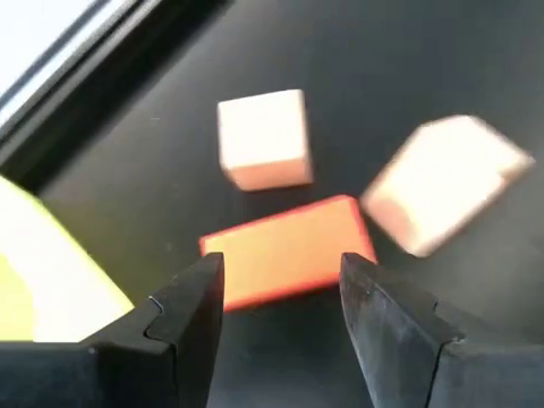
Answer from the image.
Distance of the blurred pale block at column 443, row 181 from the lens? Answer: Approximately 0.130 m.
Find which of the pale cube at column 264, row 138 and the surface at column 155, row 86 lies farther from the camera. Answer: The surface at column 155, row 86.
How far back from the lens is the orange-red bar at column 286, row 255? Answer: Approximately 0.130 m.
